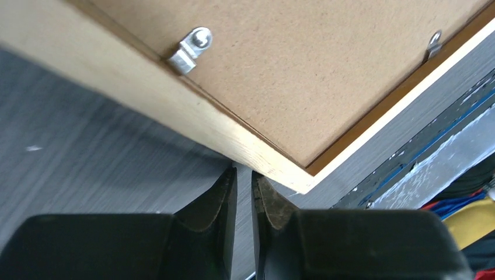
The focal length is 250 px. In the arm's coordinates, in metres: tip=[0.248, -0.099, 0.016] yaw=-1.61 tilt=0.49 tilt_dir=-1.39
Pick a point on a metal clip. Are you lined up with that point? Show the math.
Metal clip: at (195, 44)
Spot straight below the gripper: (239, 166)
Offset right in the picture ≈ -0.018 m
Offset up in the picture ≈ 0.080 m
Picture right, in the arm's axes = (cos(yaw), sin(yaw)) = (cos(-1.61), sin(-1.61)) = (-0.039, -0.999)
Picture up, in the arm's axes = (-sin(yaw), cos(yaw)) = (0.999, -0.039)
Move = offset right × picture right + offset up × picture up = -0.018 × (-0.039, -0.999) + 0.080 × (0.999, -0.039) = (0.081, 0.015) m
Target = tip + move = (0.248, -0.099) + (0.081, 0.015) = (0.329, -0.084) m
Length of the move = √(0.081² + 0.015²) = 0.082 m
Lined up (within 0.02 m)? 0.082 ≥ 0.02, so no
